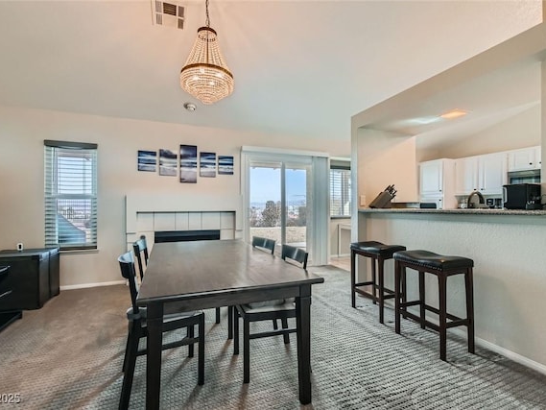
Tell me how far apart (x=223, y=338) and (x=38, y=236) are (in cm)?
301

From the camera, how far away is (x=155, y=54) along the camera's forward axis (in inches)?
111

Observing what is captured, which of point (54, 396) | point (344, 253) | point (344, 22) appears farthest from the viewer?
point (344, 253)

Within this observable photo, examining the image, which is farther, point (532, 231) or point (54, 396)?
point (532, 231)

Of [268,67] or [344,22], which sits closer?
[344,22]

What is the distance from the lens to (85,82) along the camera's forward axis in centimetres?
314

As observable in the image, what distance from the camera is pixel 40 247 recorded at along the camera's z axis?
3546mm

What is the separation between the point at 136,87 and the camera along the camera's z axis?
3.33m

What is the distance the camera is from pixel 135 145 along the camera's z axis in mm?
3996

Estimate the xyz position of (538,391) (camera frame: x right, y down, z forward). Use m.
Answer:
(1.63, 1.14, 1.65)

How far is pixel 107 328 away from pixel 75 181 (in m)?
2.28

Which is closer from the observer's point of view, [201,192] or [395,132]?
[395,132]

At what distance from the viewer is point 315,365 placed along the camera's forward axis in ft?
6.31

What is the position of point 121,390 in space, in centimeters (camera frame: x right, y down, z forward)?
(-91, 112, 163)

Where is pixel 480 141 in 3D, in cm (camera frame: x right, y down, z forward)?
(424, -129, 550)

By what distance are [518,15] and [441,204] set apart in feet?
12.3

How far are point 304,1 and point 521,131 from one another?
4.99m

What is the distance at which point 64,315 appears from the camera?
282 centimetres

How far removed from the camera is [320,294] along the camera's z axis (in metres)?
3.48

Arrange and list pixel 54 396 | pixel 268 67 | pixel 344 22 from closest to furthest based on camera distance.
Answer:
pixel 54 396, pixel 344 22, pixel 268 67

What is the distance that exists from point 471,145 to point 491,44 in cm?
353

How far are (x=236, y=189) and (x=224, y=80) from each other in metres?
2.62

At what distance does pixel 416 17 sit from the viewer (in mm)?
2431
